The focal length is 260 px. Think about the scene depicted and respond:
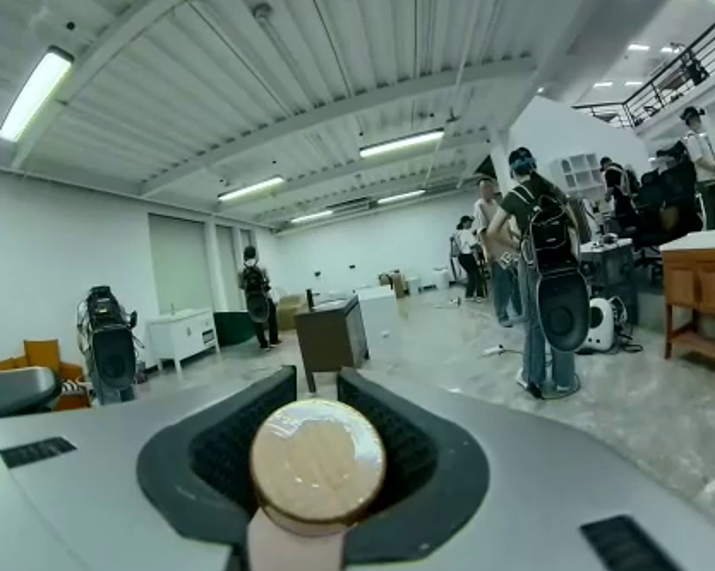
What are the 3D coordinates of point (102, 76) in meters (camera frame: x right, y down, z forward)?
(-2.014, -1.608, 1.028)

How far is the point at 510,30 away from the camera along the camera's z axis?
5.205ft

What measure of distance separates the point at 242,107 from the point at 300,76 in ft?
2.38

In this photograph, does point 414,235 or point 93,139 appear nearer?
point 93,139

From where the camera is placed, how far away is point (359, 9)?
1.27 m

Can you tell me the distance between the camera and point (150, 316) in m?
3.29

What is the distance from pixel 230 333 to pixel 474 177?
19.543 ft

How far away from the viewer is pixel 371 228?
565.1 cm

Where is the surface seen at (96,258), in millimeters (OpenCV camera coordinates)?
(-3469, -225, 2446)

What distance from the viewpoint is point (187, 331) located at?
3.54m

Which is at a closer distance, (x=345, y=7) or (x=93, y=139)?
(x=345, y=7)

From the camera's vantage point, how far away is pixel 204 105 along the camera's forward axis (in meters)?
1.90

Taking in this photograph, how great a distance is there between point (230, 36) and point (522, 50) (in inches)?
114.39

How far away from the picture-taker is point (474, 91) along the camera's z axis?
263.9 centimetres

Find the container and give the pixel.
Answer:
[318,465]

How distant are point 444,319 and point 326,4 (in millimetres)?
4128

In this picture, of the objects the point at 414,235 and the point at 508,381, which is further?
the point at 414,235

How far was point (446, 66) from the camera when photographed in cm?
210.7
